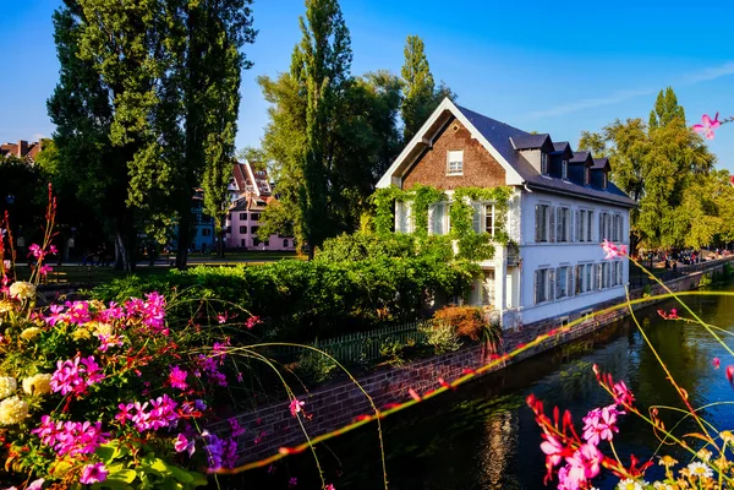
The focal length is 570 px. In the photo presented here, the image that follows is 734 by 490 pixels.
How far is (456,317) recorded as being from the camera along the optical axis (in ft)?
64.1

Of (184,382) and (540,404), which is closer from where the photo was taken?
(540,404)

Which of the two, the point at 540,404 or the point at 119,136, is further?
the point at 119,136

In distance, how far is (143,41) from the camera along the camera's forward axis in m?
28.6

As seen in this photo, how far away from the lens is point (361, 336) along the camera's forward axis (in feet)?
53.5

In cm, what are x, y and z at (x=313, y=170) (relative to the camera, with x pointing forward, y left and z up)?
(3581, 336, 467)

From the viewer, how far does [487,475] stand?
40.4 feet

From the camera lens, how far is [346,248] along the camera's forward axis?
24406 millimetres

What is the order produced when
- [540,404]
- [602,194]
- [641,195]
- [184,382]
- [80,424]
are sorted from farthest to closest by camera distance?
[641,195] → [602,194] → [184,382] → [80,424] → [540,404]

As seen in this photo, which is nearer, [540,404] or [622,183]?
[540,404]

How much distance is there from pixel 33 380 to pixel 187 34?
32.1 m

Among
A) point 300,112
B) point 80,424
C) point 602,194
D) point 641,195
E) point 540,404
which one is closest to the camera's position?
point 540,404

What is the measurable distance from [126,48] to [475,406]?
23866mm

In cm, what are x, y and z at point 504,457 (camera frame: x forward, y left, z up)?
(1332, -323, -498)

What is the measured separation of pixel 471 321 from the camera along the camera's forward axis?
19.8 metres

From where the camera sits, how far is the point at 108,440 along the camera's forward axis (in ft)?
11.8

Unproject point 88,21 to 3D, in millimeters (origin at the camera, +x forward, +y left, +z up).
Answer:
(27938, 13694, 10985)

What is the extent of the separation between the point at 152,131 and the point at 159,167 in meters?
1.83

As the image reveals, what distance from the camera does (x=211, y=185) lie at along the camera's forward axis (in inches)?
1786

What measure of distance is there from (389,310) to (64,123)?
20.0 meters

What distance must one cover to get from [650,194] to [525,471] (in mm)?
37221

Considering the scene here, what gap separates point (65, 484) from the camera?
10.0 ft

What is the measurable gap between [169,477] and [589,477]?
2266 millimetres
